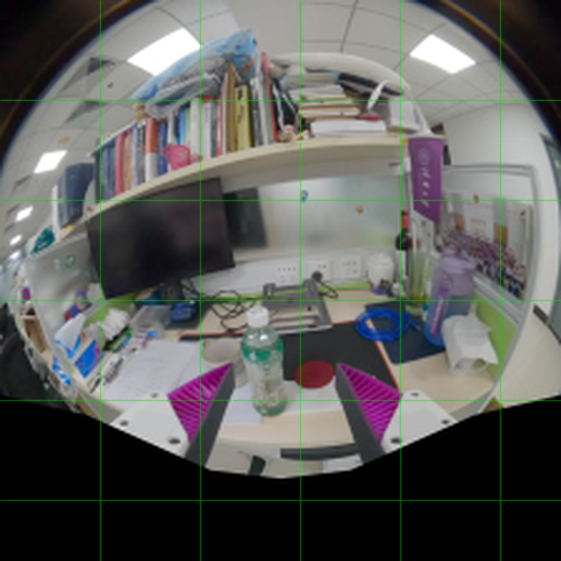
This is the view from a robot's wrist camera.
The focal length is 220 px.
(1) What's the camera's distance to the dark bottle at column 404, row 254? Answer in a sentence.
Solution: The dark bottle at column 404, row 254 sits 657 millimeters from the camera.
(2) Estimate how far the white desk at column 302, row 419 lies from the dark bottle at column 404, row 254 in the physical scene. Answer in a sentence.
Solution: The straight-line distance between the dark bottle at column 404, row 254 and the white desk at column 302, row 419 is 602 millimeters.
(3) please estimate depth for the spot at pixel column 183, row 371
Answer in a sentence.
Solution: From the look of it, the spot at pixel column 183, row 371 is 479 millimeters from the camera.
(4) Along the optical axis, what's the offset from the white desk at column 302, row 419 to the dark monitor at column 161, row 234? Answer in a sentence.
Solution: Measured from the camera, the dark monitor at column 161, row 234 sits behind the white desk at column 302, row 419 by 313 millimeters.
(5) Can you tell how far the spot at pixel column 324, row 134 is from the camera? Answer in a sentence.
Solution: Looking through the camera, the spot at pixel column 324, row 134 is about 414 millimeters away.
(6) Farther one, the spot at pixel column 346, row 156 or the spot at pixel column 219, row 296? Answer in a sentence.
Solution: Between the spot at pixel column 346, row 156 and the spot at pixel column 219, row 296, the one lying at greater depth is the spot at pixel column 219, row 296.
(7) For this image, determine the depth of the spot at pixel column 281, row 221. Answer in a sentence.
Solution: The camera sees the spot at pixel column 281, row 221 at a depth of 758 millimeters.
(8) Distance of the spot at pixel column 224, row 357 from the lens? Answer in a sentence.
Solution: The spot at pixel column 224, row 357 is at a depth of 472 millimeters.
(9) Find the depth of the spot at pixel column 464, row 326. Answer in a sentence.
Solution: The spot at pixel column 464, row 326 sits 302 millimeters from the camera.
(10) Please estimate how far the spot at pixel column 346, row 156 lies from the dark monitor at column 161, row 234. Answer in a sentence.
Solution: Between the spot at pixel column 346, row 156 and the dark monitor at column 161, row 234, the distance is 646 millimeters.
